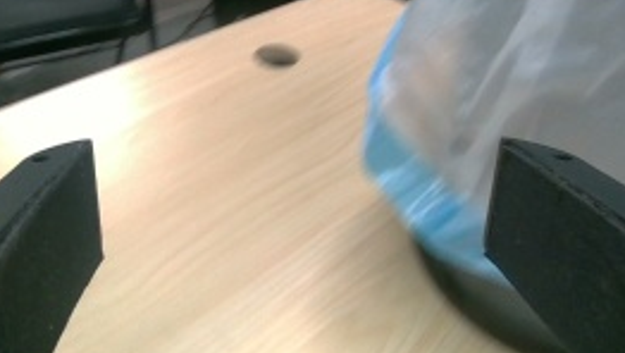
Seen from the camera, the bag at 597,3 lies at a depth of 190 mm.
As far as I can tell, pixel 103,308 is 320 mm from the camera.
The range from the camera to pixel 249,280 is 354 mm.
Looking at pixel 449,60 and pixel 328,206, the one further back is pixel 328,206.
Pixel 218,82 sits 518 mm from the camera.
From where the picture was taken, pixel 65,337 is about 303 mm away.
As the crow flies, pixel 139,258 to pixel 328,206 is 150 mm.
The real-world distance between the bag at 597,3 and pixel 65,337 is approximately 315 mm.
